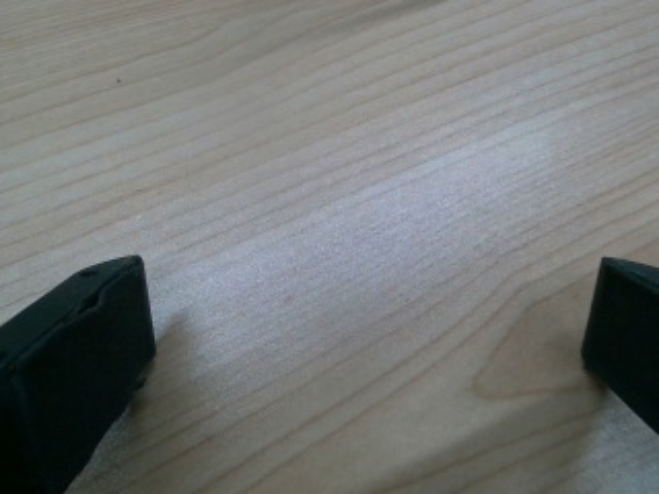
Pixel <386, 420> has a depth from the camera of 3.7 in.
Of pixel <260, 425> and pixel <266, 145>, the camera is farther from pixel <266, 145>.
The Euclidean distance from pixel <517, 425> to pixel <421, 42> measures 4.5 in.
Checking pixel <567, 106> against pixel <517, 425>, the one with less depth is pixel <517, 425>.
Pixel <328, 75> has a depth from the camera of 5.3 in.
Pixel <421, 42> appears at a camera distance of 5.6 in.
